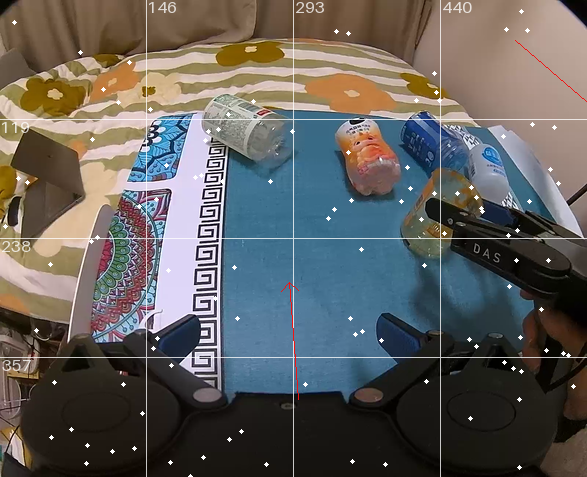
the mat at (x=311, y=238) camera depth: 27.1 cm
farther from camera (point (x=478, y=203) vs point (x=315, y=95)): point (x=315, y=95)
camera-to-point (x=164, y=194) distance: 28.6 cm
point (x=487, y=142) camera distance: 40.9 cm
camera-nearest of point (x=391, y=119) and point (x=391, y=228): point (x=391, y=228)
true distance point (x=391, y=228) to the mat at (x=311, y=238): 9.1 cm
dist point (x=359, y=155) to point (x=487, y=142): 37.5 cm
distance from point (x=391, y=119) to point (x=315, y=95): 43.1 cm
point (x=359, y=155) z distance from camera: 26.7 cm
